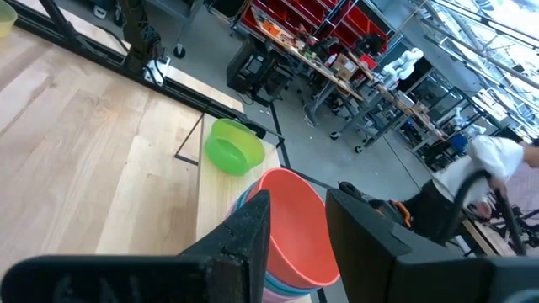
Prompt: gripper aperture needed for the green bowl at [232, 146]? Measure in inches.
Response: Maybe 4.1 inches.

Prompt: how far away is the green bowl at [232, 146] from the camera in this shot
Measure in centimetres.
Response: 52.2 centimetres or so.

